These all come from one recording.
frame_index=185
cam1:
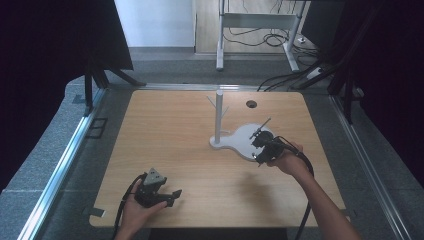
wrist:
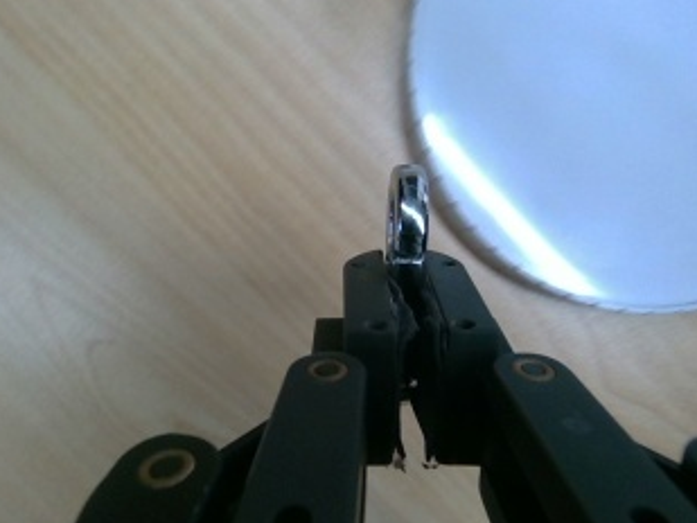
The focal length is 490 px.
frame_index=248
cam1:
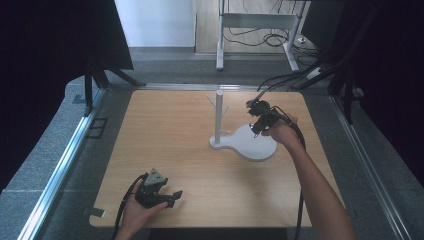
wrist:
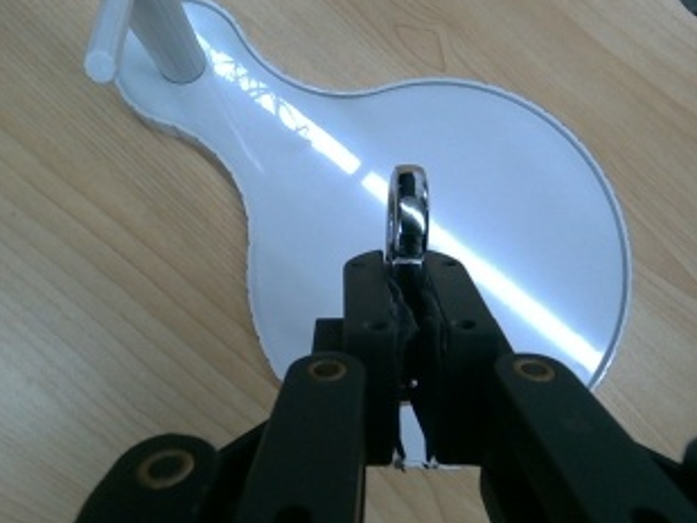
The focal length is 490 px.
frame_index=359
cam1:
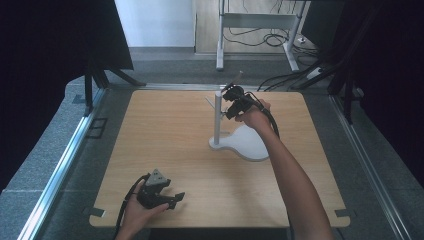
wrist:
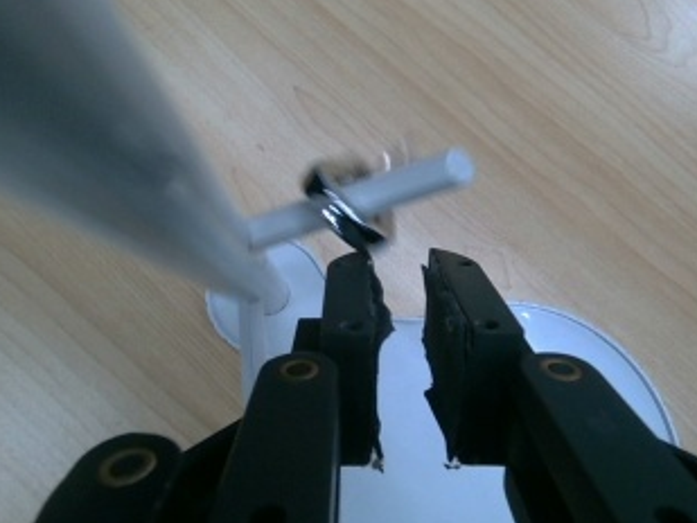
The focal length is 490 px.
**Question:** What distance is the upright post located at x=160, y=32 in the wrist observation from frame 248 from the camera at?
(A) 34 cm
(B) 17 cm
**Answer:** B

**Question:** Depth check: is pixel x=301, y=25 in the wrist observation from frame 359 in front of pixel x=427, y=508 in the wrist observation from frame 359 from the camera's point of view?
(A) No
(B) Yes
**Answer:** A

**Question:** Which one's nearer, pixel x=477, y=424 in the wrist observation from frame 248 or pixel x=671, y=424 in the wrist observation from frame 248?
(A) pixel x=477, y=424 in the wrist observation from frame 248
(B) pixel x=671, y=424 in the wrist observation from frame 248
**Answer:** A

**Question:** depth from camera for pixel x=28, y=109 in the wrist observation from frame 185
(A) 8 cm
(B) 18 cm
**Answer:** B

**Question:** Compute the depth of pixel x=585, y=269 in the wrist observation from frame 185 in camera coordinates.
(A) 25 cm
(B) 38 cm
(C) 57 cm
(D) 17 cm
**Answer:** D

